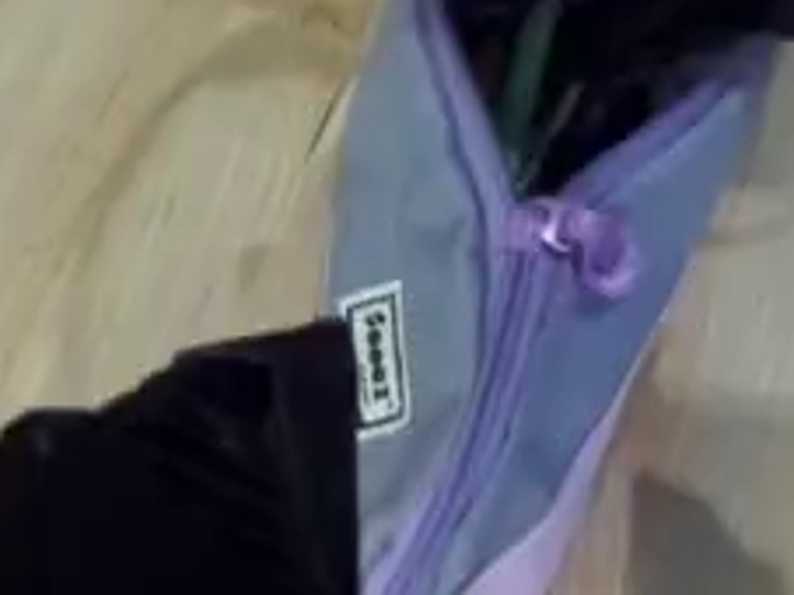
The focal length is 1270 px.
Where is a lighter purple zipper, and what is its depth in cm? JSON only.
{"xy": [519, 292], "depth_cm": 29.9}
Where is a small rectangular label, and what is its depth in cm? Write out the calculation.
Pixel: (386, 355)
Endpoints: (369, 287), (384, 433)
Apparent size = √((384 − 369)² + (433 − 287)²) = 147 px
Physical size ≈ 4.0 cm
Depth = focal length × physical size / apparent size = 1270 × 4.0 / 147 = 34.6 cm
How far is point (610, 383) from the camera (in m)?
0.352
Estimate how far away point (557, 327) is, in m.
0.308
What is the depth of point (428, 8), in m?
0.321
